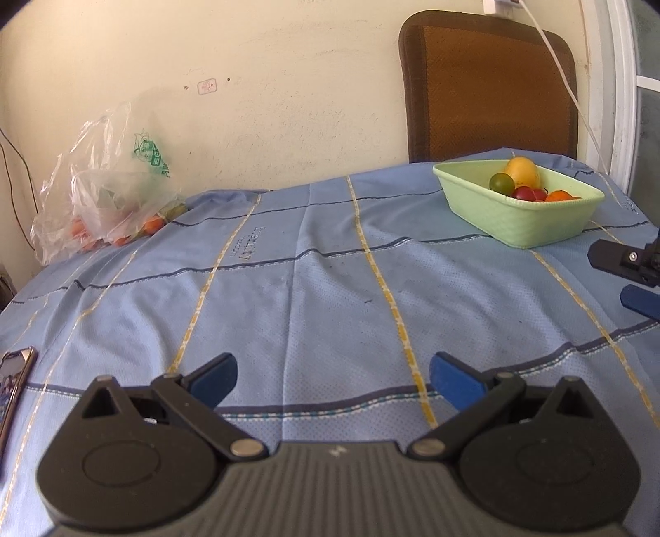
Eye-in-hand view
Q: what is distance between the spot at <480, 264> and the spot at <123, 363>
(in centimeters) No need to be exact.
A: Straight line: 30 centimeters.
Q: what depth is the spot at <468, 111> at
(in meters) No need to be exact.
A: The spot at <468, 111> sits about 0.42 meters away.
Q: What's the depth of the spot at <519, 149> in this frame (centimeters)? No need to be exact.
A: 46 centimeters from the camera.
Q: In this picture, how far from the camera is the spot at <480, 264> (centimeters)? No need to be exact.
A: Somewhere near 24 centimeters.
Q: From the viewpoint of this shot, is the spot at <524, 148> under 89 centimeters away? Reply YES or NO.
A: YES
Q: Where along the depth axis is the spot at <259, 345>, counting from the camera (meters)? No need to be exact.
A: About 0.20 meters from the camera.
